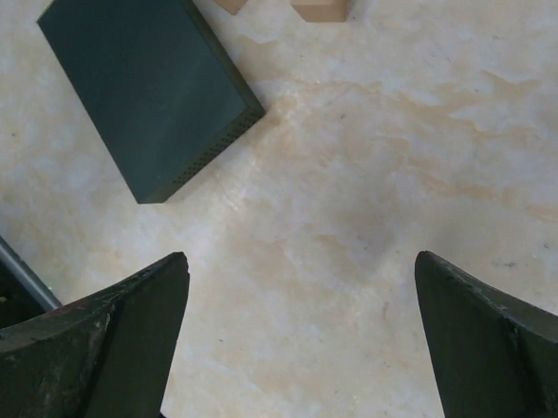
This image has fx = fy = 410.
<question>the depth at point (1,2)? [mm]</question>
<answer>approximately 356 mm</answer>
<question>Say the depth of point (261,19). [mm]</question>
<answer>approximately 258 mm</answer>
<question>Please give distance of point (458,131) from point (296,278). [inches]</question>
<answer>approximately 5.0 in</answer>
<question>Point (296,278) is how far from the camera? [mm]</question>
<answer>approximately 255 mm</answer>
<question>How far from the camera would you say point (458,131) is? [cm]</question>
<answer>approximately 21.2 cm</answer>
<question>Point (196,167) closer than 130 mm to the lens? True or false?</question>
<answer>false</answer>
